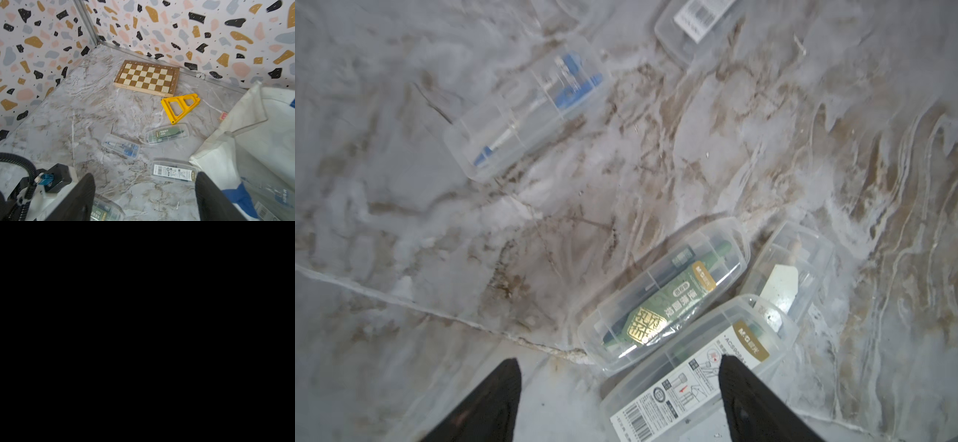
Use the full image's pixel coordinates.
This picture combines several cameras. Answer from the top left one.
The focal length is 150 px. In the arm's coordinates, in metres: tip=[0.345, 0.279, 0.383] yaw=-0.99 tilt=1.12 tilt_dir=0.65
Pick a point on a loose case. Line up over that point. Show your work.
Loose case: pixel (174, 171)
Spot straight below the gripper: (166, 207)
Gap right in the image: about 0.026 m
Gap up in the image: about 0.073 m
Image right, in the arm's axes = (cos(yaw), sin(yaw)) = (cos(-0.99), sin(-0.99)) = (0.549, -0.836)
Image up, in the arm's axes = (-sin(yaw), cos(yaw)) = (0.836, 0.549)
Move = gap right * image right + gap up * image up = 0.026 * (0.549, -0.836) + 0.073 * (0.836, 0.549) = (0.075, 0.018) m
New position = tip + move = (0.345, 0.279) + (0.075, 0.018) = (0.420, 0.297) m
Distance to move = sqrt(0.075^2 + 0.018^2) = 0.077 m
Already lined up (within 0.02 m)? 0.077 >= 0.02, so no
